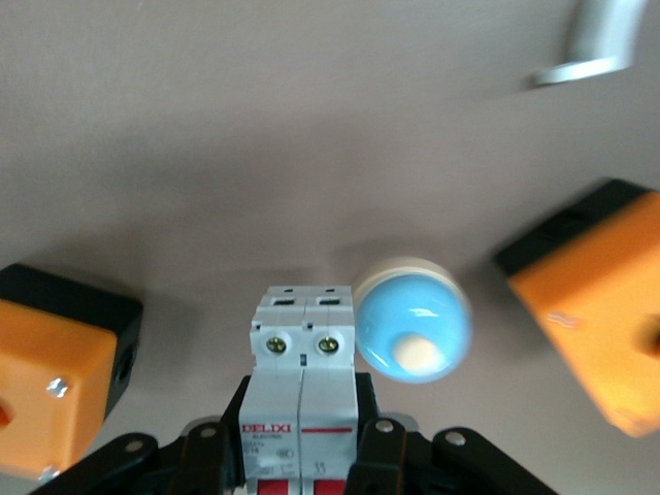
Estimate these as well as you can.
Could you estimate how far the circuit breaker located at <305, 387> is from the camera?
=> Roughly 12.9 centimetres
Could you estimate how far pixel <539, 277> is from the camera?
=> Roughly 17.3 centimetres
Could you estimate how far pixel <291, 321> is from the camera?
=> Roughly 13.8 centimetres
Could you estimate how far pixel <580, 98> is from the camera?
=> Roughly 18.3 centimetres
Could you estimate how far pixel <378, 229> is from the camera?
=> Roughly 21.2 centimetres
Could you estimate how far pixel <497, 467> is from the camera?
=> Roughly 9.6 centimetres
